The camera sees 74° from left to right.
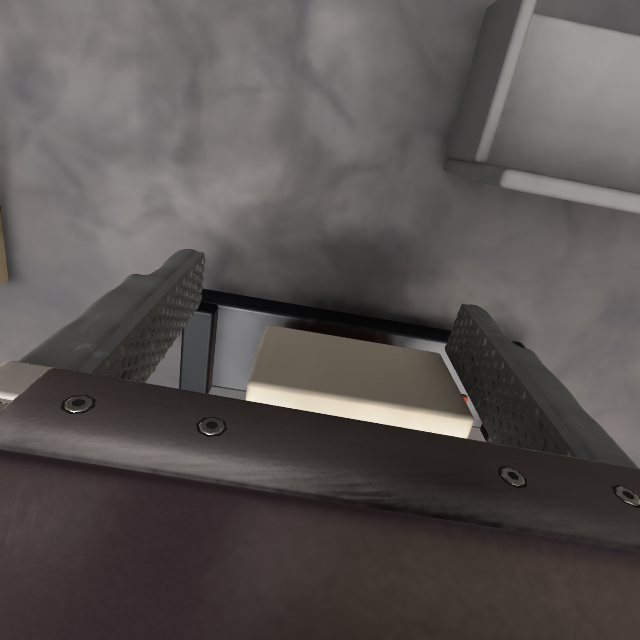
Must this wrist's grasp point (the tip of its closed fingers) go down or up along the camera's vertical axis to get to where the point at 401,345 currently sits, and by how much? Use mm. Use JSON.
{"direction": "down", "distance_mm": 20}

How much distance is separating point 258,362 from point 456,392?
75 mm

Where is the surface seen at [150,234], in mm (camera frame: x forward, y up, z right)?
(217, 44, -86)

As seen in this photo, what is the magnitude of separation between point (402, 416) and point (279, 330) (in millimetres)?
66

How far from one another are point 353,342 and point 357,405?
45 millimetres

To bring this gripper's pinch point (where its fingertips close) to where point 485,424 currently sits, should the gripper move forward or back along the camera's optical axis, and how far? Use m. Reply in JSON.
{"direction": "back", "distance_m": 0.041}

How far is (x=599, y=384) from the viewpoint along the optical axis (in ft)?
0.81

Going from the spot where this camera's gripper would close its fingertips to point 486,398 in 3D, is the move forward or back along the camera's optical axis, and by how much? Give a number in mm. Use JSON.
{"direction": "back", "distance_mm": 40}

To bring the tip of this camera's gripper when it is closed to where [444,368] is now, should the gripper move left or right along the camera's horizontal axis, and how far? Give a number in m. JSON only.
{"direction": "right", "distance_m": 0.048}

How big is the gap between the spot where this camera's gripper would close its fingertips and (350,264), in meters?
0.04

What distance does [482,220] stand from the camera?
0.21 metres

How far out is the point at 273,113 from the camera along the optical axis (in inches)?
7.65

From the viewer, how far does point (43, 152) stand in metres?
0.20

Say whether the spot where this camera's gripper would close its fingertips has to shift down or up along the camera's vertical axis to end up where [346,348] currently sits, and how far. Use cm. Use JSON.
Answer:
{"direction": "down", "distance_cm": 1.9}

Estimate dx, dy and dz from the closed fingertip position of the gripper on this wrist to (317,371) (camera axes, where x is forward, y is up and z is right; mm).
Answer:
(-28, -26, -5)

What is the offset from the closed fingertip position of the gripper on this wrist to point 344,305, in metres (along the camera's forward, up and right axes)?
(0.045, 0.001, 0.009)

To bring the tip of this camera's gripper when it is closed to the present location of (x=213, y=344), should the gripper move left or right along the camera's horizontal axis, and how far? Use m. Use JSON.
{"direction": "left", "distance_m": 0.058}

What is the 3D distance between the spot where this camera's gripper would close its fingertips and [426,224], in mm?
69

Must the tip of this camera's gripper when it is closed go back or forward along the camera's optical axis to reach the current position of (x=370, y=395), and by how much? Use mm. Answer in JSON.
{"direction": "back", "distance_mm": 37}

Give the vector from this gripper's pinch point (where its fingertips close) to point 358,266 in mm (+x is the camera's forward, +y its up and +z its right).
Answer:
(36, 21, 16)
